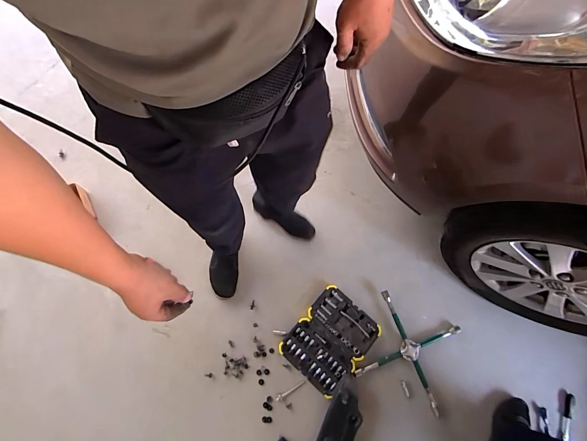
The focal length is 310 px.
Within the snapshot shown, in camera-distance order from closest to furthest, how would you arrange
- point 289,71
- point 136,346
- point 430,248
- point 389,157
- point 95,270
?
point 95,270 → point 289,71 → point 389,157 → point 136,346 → point 430,248

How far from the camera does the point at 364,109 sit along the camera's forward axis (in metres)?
1.05

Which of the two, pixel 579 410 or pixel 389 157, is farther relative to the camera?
pixel 579 410

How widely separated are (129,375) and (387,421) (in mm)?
925

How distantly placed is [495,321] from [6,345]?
70.26 inches

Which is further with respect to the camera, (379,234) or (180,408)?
(379,234)

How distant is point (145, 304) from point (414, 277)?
1068mm

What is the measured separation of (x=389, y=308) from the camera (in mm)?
1193

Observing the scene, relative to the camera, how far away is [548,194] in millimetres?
882

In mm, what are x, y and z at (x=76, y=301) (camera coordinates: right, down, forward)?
(-779, 290, 1107)

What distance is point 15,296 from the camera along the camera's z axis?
3.629 feet

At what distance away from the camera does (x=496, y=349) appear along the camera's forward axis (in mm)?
1178

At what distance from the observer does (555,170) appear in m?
0.89

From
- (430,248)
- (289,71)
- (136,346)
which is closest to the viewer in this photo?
(289,71)

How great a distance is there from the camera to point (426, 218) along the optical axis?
46.96 inches

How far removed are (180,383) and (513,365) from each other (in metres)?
1.22

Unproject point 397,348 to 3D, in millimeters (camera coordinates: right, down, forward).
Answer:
(393, 481, 1162)

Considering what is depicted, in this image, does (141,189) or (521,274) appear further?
(141,189)

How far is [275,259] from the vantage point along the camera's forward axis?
4.022 feet

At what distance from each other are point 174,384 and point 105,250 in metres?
0.90

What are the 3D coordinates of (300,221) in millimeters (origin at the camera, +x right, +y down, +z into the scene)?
(29, 3, 1253)

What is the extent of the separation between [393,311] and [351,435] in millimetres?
446

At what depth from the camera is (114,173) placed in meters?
1.21
